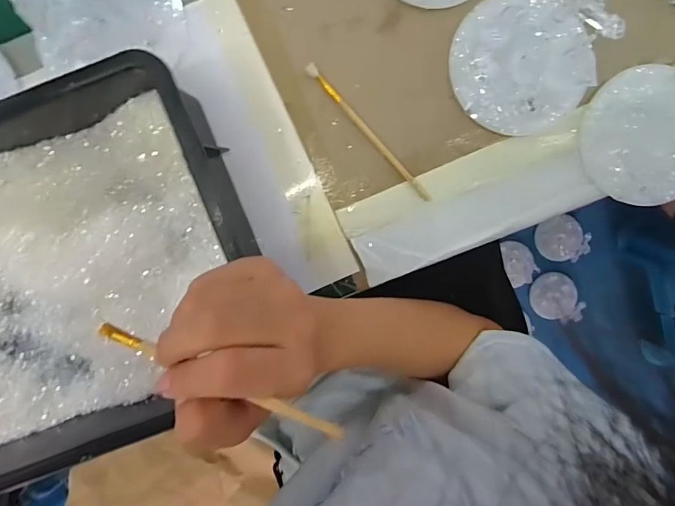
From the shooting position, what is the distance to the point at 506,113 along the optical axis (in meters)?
0.363

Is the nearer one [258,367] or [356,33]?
[258,367]

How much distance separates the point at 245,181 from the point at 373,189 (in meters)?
0.122

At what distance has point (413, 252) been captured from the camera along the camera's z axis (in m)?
0.408

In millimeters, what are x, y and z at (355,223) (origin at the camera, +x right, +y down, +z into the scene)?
(19, -30, 409)

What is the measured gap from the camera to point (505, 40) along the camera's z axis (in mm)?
344

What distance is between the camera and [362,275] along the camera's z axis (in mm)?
417

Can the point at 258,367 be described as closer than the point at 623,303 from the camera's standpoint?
Yes

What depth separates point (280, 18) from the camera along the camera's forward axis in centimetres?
37.9

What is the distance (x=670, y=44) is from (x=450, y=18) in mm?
219

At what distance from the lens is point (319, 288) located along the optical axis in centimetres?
42.4

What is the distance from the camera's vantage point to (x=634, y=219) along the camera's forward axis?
0.940 metres

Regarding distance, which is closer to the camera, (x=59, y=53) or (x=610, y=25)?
(x=610, y=25)

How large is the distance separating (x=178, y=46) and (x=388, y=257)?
0.899 ft

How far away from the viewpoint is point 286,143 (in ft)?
1.321

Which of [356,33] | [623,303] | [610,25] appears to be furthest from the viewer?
[623,303]

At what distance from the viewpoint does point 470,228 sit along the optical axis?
40.2 cm

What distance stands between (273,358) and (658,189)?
37.3cm

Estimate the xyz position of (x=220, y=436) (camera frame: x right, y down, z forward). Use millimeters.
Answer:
(-58, 94, 242)

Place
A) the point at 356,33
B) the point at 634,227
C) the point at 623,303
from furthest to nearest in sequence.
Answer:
the point at 623,303 > the point at 634,227 > the point at 356,33

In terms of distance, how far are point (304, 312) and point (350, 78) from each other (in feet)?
0.779

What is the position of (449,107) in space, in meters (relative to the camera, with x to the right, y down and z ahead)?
(0.106, -0.137, 0.372)

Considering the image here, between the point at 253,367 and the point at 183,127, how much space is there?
192 mm
